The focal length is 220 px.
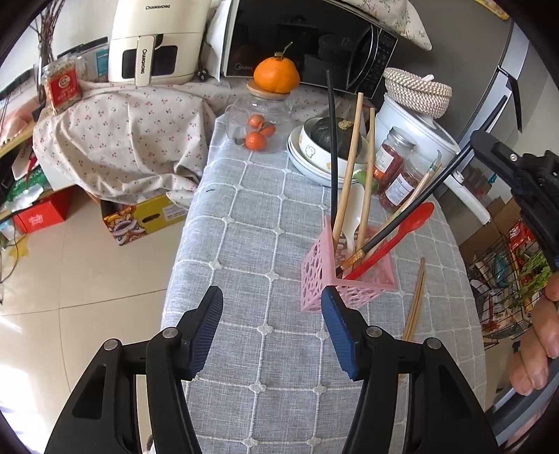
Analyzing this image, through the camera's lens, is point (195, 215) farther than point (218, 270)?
Yes

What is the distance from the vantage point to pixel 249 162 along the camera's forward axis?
38.4 centimetres

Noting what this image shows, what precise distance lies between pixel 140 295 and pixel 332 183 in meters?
0.560

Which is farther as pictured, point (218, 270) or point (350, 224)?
point (218, 270)

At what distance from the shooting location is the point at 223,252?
0.898ft

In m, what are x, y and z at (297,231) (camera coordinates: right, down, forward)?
(0.035, -0.006, 0.319)

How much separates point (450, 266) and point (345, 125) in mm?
385

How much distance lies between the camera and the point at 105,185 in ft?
1.323

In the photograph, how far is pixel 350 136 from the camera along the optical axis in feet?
1.112

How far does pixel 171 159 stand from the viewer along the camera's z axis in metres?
0.481

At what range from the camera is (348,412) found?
0.181 metres

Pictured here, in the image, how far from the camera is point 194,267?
0.834 ft

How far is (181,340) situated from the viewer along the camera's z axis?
2.77 inches

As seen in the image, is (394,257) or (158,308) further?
(158,308)

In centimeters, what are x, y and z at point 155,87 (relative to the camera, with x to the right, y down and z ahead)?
(-25.8, -32.4, 33.3)

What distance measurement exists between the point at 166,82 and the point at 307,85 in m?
0.372

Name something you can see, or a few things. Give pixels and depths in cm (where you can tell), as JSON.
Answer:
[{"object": "tabletop", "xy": [252, 216], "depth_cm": 31.5}, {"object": "red spoon", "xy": [395, 237]}, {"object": "pink holder", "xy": [344, 275]}]

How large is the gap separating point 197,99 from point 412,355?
0.525m
